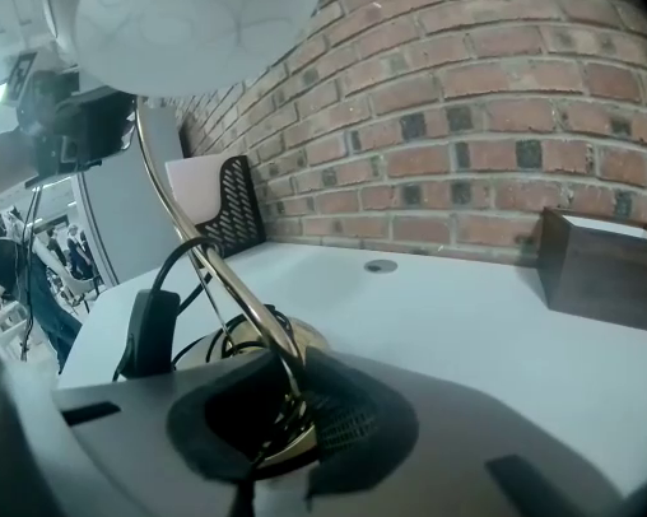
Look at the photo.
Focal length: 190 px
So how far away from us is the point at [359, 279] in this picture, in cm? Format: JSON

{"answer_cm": 31.0}

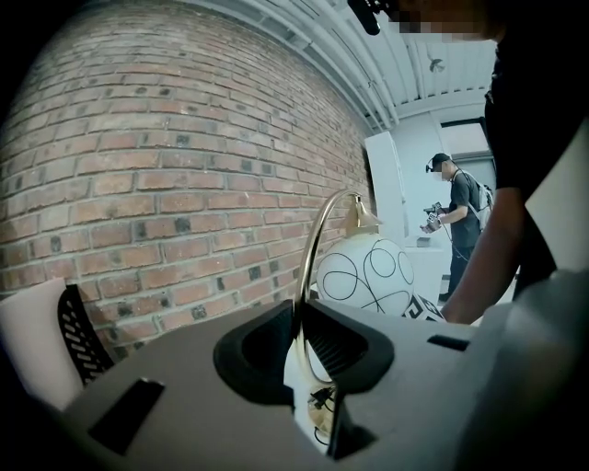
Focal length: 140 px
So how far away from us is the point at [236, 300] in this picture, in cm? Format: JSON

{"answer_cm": 37.8}

